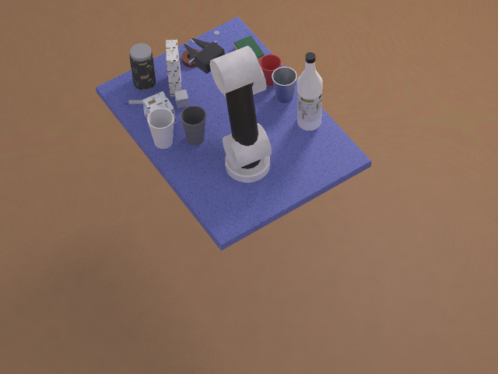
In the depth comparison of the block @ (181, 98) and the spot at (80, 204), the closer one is the block @ (181, 98).
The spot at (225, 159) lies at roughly 12.9 ft from the camera.
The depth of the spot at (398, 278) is 15.1 ft.
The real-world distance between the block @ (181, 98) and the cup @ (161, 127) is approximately 0.4 ft.
